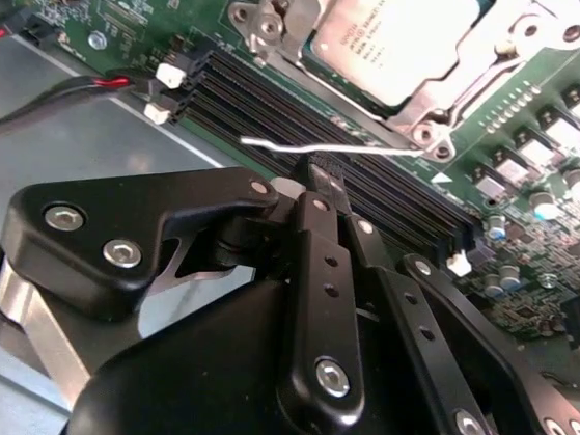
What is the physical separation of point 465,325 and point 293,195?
62mm

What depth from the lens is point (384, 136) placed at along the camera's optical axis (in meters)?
0.165

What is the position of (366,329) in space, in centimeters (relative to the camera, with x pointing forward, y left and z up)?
(9.1, -1.7, -2.4)

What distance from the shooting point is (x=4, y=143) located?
148mm

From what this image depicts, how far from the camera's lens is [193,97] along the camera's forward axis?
172mm

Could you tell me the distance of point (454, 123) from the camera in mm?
149

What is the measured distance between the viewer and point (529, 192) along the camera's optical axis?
6.50 inches

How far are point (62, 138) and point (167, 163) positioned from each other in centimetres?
4.2

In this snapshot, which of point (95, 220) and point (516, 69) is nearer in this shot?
point (95, 220)

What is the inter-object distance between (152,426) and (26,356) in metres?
0.041

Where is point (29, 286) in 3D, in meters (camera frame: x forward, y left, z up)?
(0.071, 0.046, -0.012)

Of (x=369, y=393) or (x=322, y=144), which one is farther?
(x=322, y=144)

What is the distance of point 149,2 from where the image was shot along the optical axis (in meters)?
0.156

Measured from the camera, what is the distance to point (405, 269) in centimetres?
11.6

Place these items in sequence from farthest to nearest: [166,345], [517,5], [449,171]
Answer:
[449,171] → [517,5] → [166,345]

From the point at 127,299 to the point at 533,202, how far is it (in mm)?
156

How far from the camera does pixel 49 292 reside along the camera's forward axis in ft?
0.231
